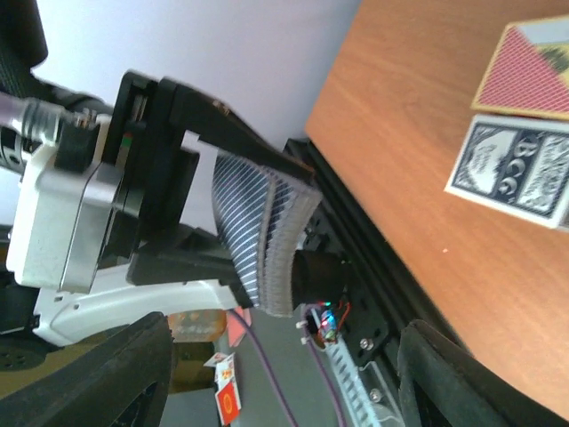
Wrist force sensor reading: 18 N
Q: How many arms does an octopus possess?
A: An octopus possesses eight arms.
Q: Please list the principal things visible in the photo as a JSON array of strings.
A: ["robot arm with gripper", "dark folded item with a dotted pattern", "wooden tabletop", "flat item with a red pattern", "flat item with an ornate dark print", "cables", "black gripper fingers at the bottom edge"]
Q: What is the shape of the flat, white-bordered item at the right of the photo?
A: Rectangular
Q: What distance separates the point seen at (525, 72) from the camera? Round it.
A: 0.24 meters
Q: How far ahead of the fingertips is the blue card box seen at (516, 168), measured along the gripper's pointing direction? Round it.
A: 0.16 meters
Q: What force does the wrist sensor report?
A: 18 N
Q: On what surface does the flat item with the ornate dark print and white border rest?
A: On the wooden tabletop
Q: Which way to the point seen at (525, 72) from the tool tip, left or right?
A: right
